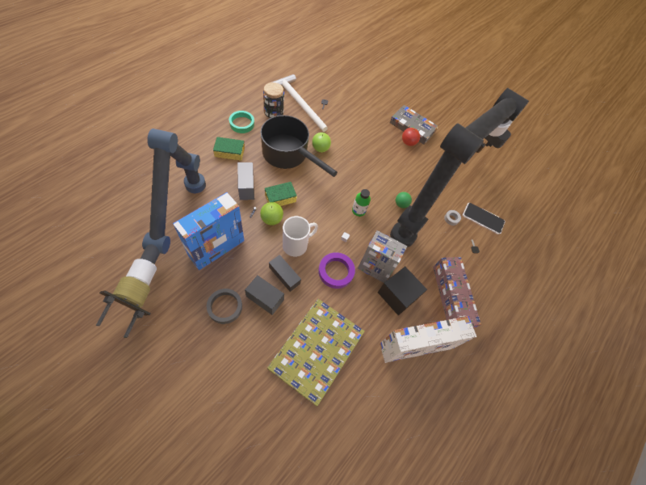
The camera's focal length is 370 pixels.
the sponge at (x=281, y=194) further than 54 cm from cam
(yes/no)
yes

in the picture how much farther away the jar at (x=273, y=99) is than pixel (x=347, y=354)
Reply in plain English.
The jar at (x=273, y=99) sits 32 cm further back.

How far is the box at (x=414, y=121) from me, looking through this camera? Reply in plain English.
That's 147 cm.

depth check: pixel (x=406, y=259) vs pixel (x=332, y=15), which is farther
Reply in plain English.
Pixel (x=332, y=15) lies farther out.

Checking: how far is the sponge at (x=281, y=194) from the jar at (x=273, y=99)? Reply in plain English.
Roughly 39 cm in a straight line.

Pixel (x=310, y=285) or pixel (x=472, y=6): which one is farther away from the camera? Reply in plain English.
Pixel (x=472, y=6) is farther.

